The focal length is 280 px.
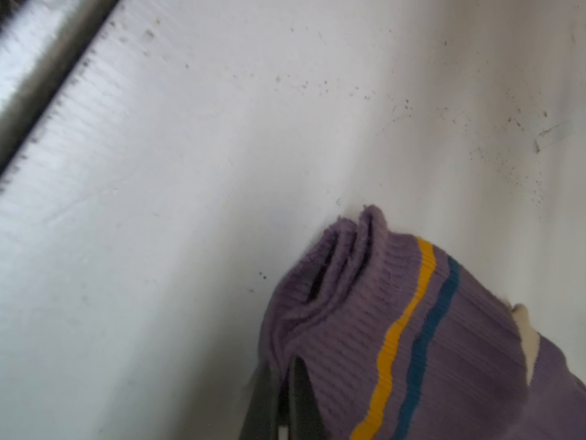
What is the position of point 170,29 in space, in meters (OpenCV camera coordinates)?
(-0.041, -0.060, 0.090)

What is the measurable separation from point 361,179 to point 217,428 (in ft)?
0.356

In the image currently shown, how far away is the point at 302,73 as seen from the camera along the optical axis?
0.379 feet

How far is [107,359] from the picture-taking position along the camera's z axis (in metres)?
0.078

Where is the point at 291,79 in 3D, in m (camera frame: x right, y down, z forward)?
(-0.001, -0.054, 0.113)

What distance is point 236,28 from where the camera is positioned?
0.335ft

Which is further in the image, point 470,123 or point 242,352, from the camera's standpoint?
point 470,123

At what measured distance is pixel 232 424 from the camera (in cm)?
9.6

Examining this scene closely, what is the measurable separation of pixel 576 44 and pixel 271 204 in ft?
1.209

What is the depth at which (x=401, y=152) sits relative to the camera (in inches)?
5.68

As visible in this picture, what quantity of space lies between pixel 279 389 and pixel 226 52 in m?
0.107

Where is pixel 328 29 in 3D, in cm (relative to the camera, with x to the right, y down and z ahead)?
(1.6, -7.9, 12.3)

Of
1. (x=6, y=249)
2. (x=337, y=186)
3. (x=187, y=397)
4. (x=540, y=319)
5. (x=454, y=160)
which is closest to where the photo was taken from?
(x=6, y=249)

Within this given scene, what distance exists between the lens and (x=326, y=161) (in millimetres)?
120

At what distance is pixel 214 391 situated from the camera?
93 millimetres

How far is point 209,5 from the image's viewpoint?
9.7cm

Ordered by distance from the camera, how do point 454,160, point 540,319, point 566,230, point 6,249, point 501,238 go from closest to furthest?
point 6,249
point 454,160
point 501,238
point 540,319
point 566,230

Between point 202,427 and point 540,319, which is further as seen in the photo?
point 540,319

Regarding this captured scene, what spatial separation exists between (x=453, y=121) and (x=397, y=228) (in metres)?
0.078

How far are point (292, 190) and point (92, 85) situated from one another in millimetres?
72

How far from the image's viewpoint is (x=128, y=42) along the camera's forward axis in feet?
0.276

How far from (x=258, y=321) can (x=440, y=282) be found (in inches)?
3.55

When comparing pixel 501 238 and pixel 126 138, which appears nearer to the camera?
pixel 126 138
